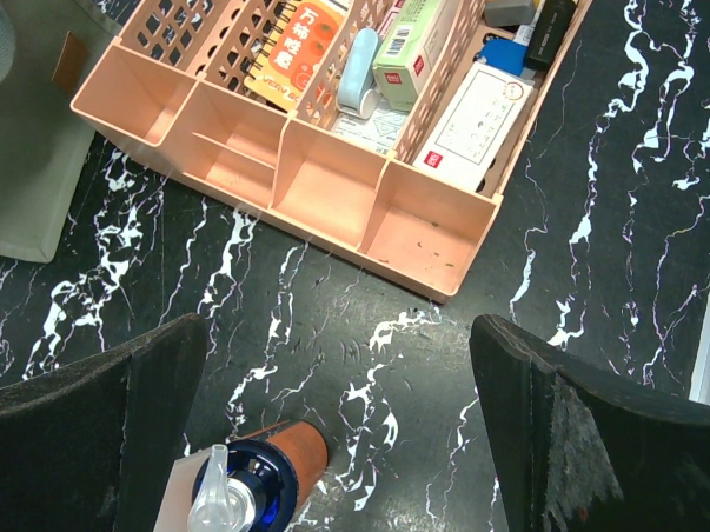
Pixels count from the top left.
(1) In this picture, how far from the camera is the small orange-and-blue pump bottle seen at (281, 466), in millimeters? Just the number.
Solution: 243
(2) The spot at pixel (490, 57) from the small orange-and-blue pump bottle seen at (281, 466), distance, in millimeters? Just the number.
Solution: 366
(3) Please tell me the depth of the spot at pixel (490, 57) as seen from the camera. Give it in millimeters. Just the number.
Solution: 404
